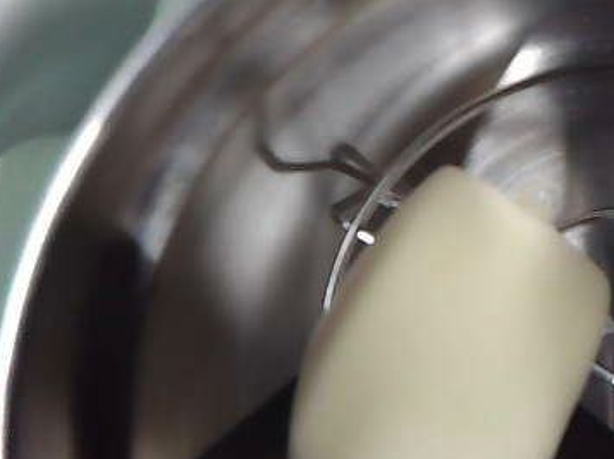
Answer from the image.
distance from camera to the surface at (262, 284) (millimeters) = 137
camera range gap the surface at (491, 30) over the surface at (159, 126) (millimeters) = 26
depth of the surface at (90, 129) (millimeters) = 91
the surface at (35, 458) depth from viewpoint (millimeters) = 106
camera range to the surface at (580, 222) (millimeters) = 137
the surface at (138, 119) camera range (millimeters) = 92
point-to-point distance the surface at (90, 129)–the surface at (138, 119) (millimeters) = 5
